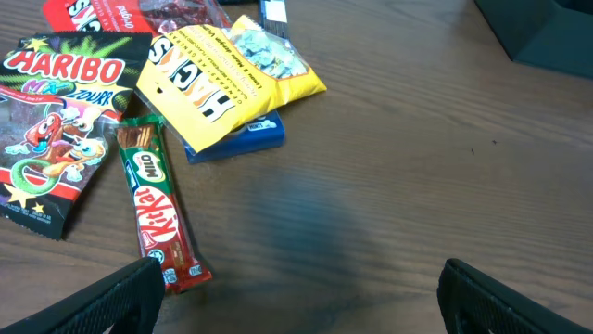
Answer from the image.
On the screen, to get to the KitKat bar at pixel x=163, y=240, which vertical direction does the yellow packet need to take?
Down.
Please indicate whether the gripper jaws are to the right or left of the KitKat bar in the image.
Right.
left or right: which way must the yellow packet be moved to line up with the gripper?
Right.
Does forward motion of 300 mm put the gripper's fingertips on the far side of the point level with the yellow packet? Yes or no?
Yes.
